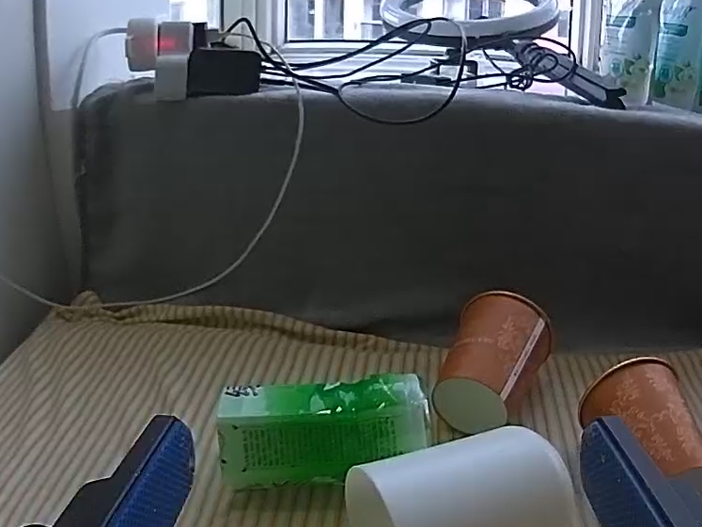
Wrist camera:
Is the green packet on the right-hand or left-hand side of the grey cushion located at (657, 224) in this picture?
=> left
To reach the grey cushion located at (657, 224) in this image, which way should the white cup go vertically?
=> up
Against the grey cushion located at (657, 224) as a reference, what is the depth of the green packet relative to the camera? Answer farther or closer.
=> closer
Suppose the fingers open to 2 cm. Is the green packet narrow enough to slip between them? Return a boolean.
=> False
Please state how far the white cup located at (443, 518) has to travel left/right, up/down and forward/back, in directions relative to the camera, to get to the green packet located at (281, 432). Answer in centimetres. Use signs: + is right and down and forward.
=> [-8.0, -1.8, 7.0]
